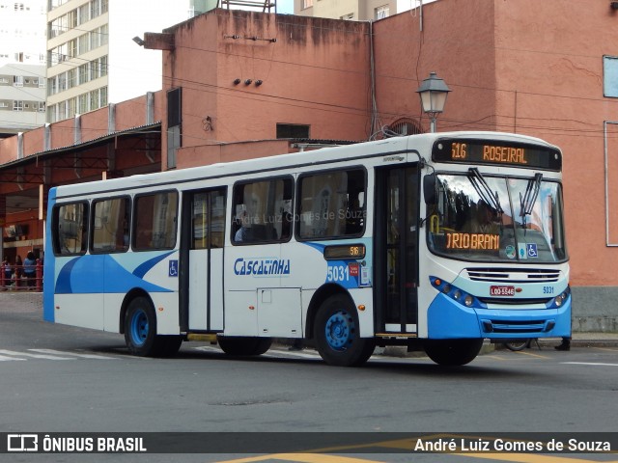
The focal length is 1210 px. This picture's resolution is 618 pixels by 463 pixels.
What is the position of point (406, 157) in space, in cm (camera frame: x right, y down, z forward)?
(124, -95, 1556)

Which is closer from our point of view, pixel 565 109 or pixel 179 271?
pixel 179 271

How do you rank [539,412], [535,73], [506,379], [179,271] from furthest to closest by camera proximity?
[535,73] > [179,271] > [506,379] > [539,412]

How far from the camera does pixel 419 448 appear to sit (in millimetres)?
9094

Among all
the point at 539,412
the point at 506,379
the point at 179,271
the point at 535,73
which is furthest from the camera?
the point at 535,73

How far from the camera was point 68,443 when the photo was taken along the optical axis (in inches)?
380

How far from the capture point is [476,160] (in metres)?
15.6

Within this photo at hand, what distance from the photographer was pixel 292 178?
688 inches

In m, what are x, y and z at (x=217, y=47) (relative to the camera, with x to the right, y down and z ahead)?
(-2.50, -5.03, 33.19)

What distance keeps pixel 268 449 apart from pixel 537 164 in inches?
317

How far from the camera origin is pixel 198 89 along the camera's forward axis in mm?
34156

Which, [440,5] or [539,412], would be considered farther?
[440,5]

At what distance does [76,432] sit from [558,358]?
506 inches

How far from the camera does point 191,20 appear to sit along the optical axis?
34.4 metres

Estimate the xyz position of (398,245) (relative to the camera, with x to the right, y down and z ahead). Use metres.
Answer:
(1.15, 0.18, 15.69)

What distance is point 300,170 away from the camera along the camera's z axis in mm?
17297

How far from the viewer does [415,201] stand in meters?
15.4

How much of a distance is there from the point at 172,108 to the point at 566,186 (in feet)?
39.2

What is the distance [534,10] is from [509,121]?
9.50 feet

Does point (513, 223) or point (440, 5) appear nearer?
point (513, 223)

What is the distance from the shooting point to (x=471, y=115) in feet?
98.5

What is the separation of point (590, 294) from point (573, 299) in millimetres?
498

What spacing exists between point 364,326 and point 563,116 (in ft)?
51.4
